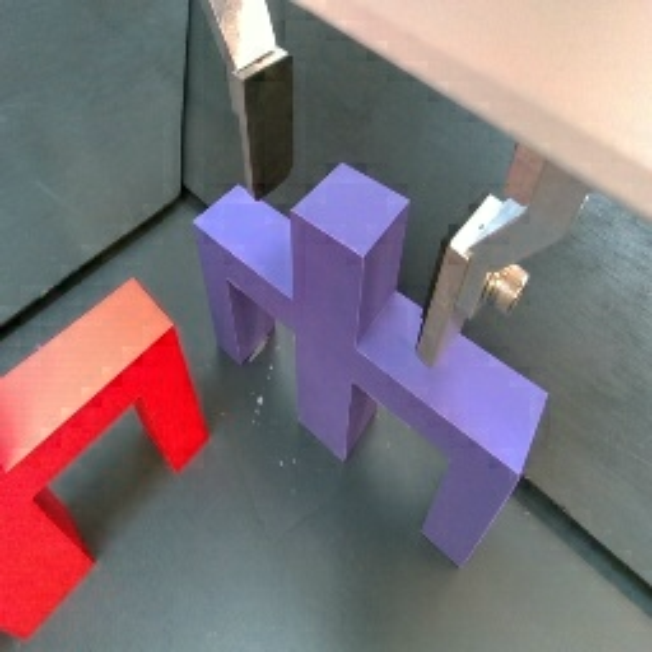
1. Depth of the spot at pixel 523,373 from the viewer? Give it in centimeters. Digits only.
19.0
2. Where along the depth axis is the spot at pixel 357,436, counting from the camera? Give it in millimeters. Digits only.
203
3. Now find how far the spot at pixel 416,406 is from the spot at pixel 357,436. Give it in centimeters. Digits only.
6.5
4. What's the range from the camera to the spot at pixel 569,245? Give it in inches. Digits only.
7.2
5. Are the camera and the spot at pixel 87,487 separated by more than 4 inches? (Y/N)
Y
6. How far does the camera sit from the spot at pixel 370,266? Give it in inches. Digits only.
5.2
